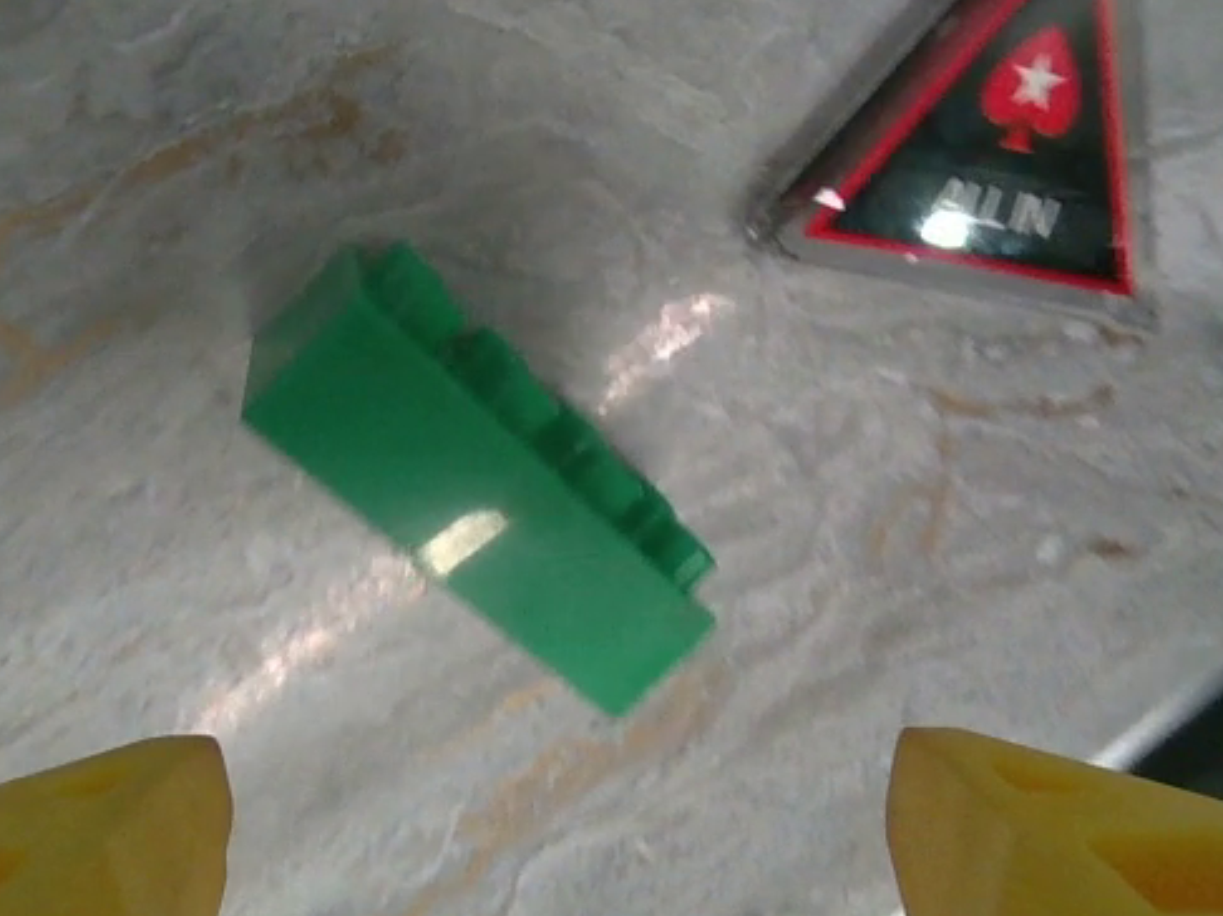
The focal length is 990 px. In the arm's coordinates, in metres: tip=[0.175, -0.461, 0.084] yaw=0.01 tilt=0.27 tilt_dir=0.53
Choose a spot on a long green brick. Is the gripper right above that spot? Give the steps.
Long green brick: pixel (403, 403)
Spot straight below the gripper: (496, 630)
Offset right in the picture ≈ -0.010 m
Offset up in the picture ≈ 0.030 m
Picture right, in the arm's axes = (cos(yaw), sin(yaw)) = (cos(0.01), sin(0.01)) = (1.000, 0.010)
Picture up, in the arm's axes = (-sin(yaw), cos(yaw)) = (-0.010, 1.000)
Move = offset right × picture right + offset up × picture up = -0.010 × (1.000, 0.010) + 0.030 × (-0.010, 1.000) = (-0.010, 0.030) m
New position = tip + move = (0.175, -0.461) + (-0.010, 0.030) = (0.165, -0.431) m
Distance to move = √((-0.010)² + 0.030²) = 0.032 m
Lined up (within 0.02 m)? 0.032 ≥ 0.02, so no
